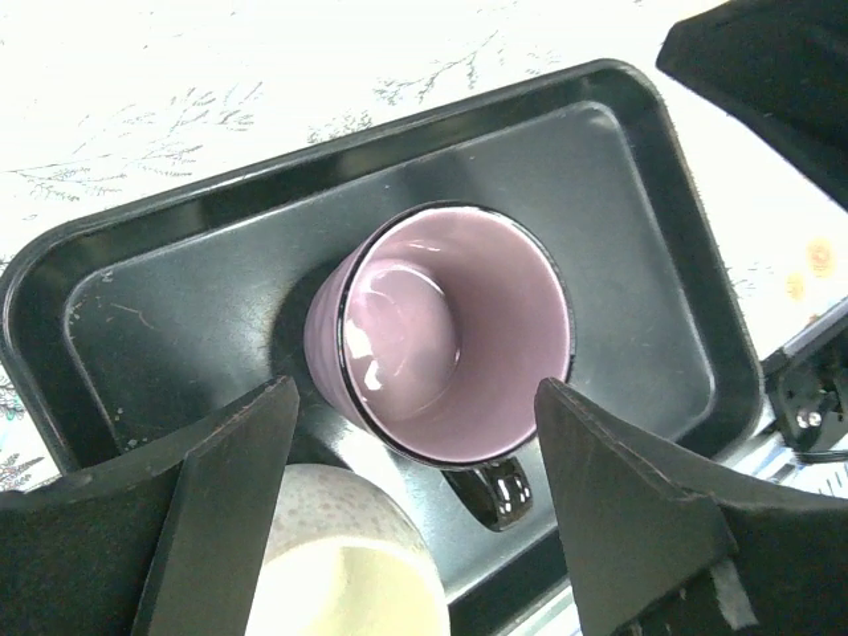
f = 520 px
Operator: Which way is the black tray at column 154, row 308 from the gripper, left or right?
a) right
b) left
Robot: b) left
Operator: Which way is the mauve cup from the gripper, left or right?
a) left
b) right
Robot: b) right
Operator: What's the forward offset of the mauve cup from the fingertips along the tool axis?
a) 8.1 cm
b) 61.7 cm
c) 16.0 cm
d) 31.4 cm
Robot: a) 8.1 cm
Operator: What depth does the camera see the black tray at?
a) 10.4 cm
b) 43.2 cm
c) 21.2 cm
Robot: c) 21.2 cm
